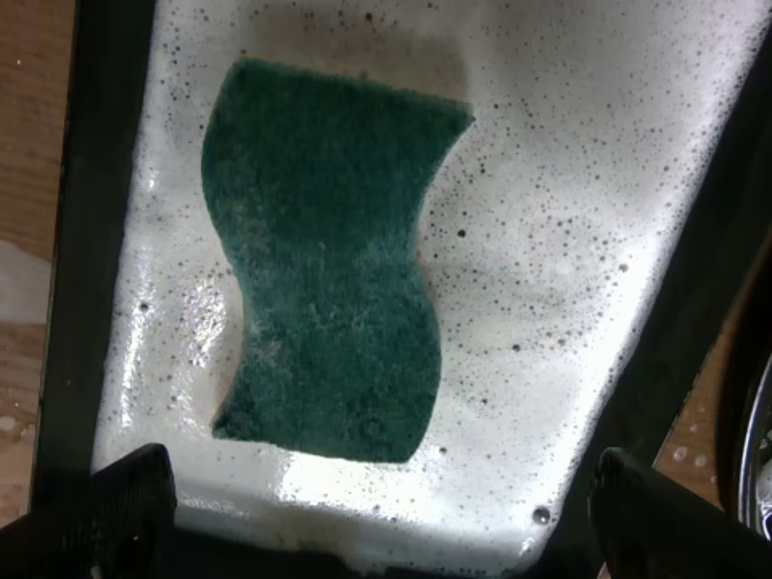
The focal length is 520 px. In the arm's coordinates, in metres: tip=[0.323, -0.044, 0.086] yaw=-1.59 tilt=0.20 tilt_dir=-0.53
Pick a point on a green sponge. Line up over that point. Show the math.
Green sponge: at (332, 290)
Going straight down, the gripper lands at: (358, 324)
Gap right in the picture ≈ -0.008 m
Gap up in the picture ≈ 0.012 m
Picture right, in the arm's axes = (cos(yaw), sin(yaw)) = (cos(-1.59), sin(-1.59)) = (-0.019, -1.000)
Picture up, in the arm's axes = (-sin(yaw), cos(yaw)) = (1.000, -0.019)
Move = gap right · picture right + gap up · picture up = -0.008 · (-0.019, -1.000) + 0.012 · (1.000, -0.019) = (0.012, 0.008) m
New position = tip + move = (0.323, -0.044) + (0.012, 0.008) = (0.335, -0.036) m
Length of the move = √(0.012² + 0.008²) = 0.014 m
Lined up before moving (within 0.02 m)? 0.014 < 0.02, so yes
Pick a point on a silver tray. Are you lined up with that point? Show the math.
Silver tray: at (571, 192)
Going straight down, the gripper lands at: (358, 324)
Gap right in the picture ≈ 0.070 m
Gap up in the picture ≈ 0.042 m
Picture right, in the arm's axes = (cos(yaw), sin(yaw)) = (cos(-1.59), sin(-1.59)) = (-0.019, -1.000)
Picture up, in the arm's axes = (-sin(yaw), cos(yaw)) = (1.000, -0.019)
Move = gap right · picture right + gap up · picture up = 0.070 · (-0.019, -1.000) + 0.042 · (1.000, -0.019) = (0.041, -0.071) m
New position = tip + move = (0.323, -0.044) + (0.041, -0.071) = (0.364, -0.115) m
Length of the move = √(0.041² + (-0.071)²) = 0.082 m
Lined up (within 0.02 m)? 0.082 ≥ 0.02, so no
